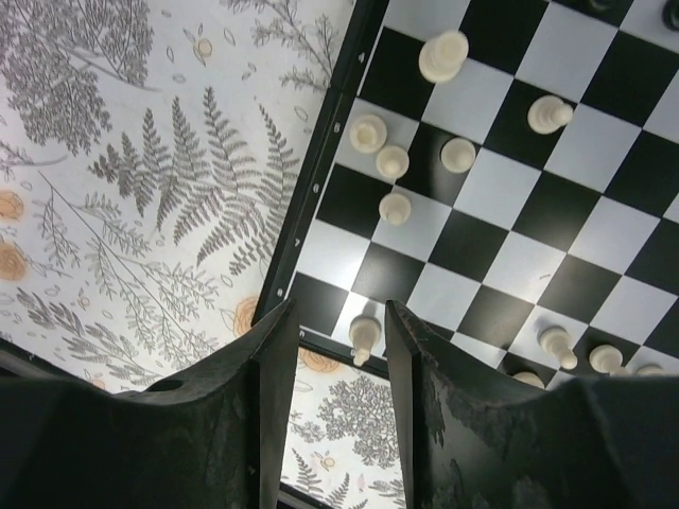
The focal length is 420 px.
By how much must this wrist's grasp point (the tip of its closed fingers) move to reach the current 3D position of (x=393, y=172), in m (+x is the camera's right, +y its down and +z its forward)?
(0.025, -0.061, 0.048)

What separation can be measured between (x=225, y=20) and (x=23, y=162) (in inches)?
5.86

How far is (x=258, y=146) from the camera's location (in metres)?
0.23

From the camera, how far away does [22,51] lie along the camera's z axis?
0.22m

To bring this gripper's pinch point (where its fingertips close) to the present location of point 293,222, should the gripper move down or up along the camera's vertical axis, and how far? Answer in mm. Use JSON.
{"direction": "up", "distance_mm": 39}

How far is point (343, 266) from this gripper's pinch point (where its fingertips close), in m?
0.08

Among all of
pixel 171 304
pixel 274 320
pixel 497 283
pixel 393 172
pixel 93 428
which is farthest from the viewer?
pixel 171 304

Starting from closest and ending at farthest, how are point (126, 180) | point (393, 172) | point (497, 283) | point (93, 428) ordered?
point (93, 428), point (393, 172), point (497, 283), point (126, 180)

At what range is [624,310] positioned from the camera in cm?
21.7

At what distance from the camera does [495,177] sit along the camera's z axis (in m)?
0.20

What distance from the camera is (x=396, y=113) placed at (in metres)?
0.20

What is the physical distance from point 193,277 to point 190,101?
0.10 meters

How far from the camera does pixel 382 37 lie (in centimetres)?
18.6

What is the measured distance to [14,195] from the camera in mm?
251

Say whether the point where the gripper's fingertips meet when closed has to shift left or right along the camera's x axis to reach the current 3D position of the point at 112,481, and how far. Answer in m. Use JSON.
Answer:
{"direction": "left", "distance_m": 0.021}

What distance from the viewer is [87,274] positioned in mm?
264

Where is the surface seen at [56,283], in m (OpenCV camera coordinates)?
(-0.188, 0.016, 0.269)

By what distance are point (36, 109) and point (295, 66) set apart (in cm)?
15.1

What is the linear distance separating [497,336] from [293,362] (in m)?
0.14

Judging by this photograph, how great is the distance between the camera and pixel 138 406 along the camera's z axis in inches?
1.66

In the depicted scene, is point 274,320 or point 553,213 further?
point 553,213

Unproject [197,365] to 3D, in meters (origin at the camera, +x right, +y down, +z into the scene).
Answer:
(-0.031, 0.023, 0.089)

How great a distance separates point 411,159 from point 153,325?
0.20m

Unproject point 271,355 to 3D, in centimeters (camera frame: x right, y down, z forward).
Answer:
(-1.8, 2.3, 10.0)

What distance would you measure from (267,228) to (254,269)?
0.092 ft

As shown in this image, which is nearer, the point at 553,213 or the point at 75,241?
the point at 553,213

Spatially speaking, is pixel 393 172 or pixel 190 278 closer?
pixel 393 172
